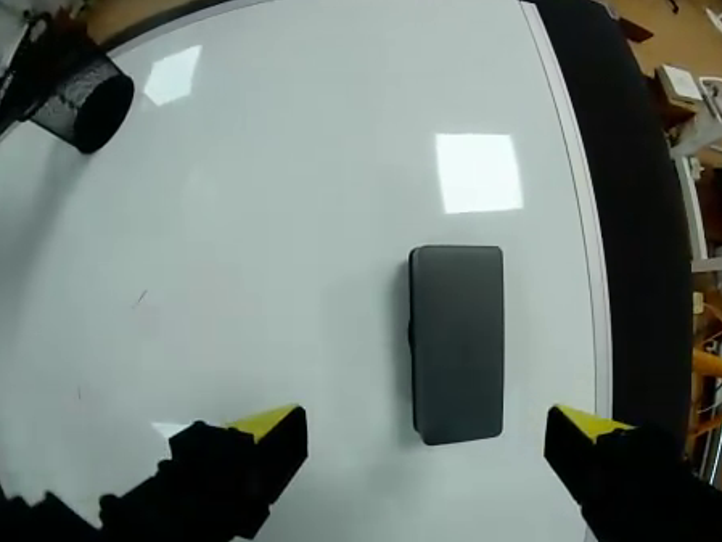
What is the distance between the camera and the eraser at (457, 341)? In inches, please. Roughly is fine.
7 in

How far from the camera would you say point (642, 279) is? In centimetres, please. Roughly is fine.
20 cm

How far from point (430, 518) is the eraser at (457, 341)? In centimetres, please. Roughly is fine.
15 cm

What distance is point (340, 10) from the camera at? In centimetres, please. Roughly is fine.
23 cm

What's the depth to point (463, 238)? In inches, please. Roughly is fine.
8 in

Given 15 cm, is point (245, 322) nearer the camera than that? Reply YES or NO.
NO

